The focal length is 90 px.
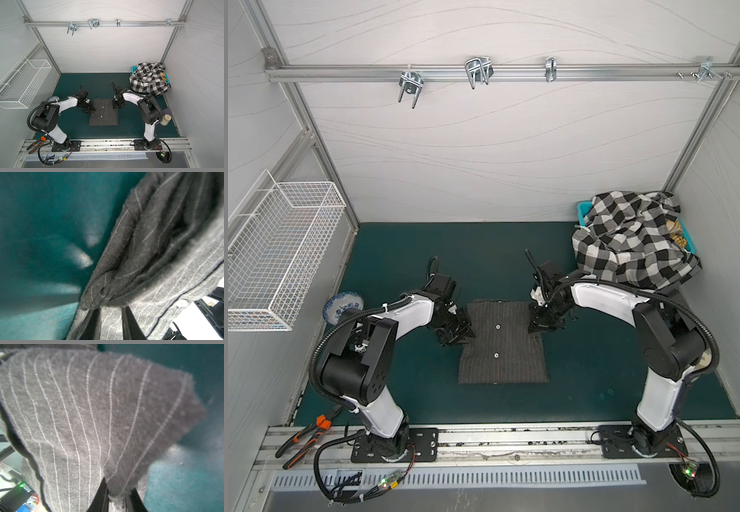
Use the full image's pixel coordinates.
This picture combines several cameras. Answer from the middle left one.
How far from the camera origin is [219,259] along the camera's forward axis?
82mm

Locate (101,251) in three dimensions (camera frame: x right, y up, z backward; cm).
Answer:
(-0.8, 0.4, -6.7)

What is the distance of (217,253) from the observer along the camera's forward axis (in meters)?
0.079

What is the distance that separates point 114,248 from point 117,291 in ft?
0.107

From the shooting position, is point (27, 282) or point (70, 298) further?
point (70, 298)

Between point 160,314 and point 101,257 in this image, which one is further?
point 160,314

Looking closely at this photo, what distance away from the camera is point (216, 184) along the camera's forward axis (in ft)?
0.144

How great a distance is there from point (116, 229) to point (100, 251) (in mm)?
18

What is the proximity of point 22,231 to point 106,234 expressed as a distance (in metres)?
0.042

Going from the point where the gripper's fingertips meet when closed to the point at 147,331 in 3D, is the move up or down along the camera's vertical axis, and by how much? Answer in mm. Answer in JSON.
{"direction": "down", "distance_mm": 46}

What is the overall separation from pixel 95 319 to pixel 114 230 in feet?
0.205

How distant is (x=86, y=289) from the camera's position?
7.9 centimetres

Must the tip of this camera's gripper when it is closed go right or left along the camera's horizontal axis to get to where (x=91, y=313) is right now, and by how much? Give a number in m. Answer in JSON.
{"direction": "left", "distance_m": 0.019}

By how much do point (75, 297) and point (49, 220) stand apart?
2.47 inches

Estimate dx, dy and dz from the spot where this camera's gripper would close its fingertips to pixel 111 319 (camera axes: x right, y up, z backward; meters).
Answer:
(0.000, -0.014, -0.006)

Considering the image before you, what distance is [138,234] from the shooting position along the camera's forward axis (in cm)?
6.2

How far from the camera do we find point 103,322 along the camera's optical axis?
101 millimetres

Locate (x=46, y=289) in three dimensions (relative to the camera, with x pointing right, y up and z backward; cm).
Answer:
(-4.4, -2.1, -6.3)

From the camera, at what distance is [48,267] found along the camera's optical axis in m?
0.055

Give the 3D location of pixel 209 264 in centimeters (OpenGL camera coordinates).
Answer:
(8.7, -0.7, -8.4)

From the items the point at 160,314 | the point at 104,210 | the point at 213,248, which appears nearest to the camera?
the point at 104,210

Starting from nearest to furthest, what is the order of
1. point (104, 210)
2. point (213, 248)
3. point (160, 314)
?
1. point (104, 210)
2. point (213, 248)
3. point (160, 314)

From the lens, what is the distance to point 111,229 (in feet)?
0.202

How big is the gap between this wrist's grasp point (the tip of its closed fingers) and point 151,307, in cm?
4.6

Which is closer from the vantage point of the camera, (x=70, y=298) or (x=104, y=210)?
(x=104, y=210)

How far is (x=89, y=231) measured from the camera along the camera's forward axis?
0.055 metres
